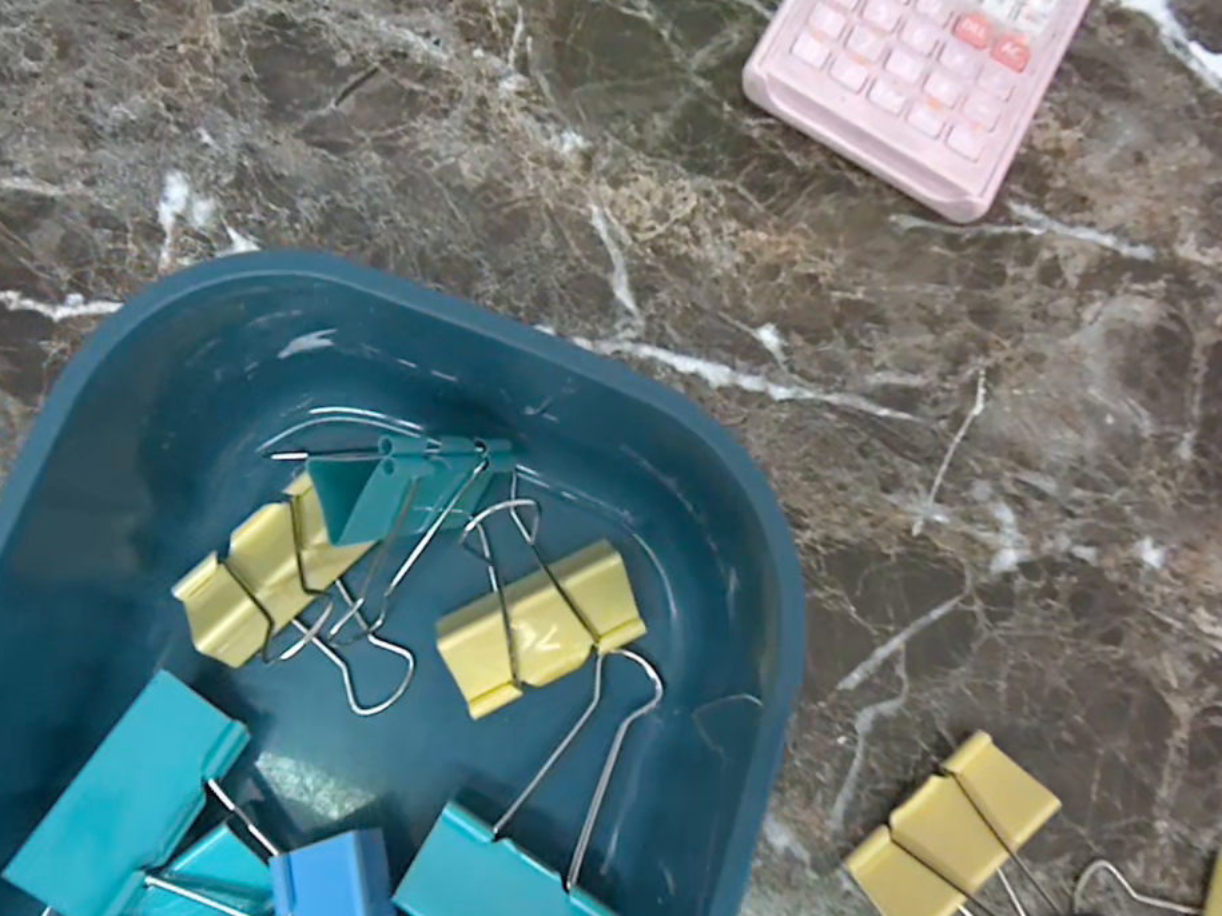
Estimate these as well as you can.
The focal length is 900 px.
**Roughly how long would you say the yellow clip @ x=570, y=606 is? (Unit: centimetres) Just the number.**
5.0

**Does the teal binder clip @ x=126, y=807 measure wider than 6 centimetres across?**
Nope.

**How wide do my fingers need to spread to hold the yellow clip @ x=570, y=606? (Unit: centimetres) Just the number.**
2.6

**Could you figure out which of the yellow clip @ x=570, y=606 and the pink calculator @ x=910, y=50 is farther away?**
pink calculator

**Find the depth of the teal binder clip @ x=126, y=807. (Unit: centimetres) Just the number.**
20.9

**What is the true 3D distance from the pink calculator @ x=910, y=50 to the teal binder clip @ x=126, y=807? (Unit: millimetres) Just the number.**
284

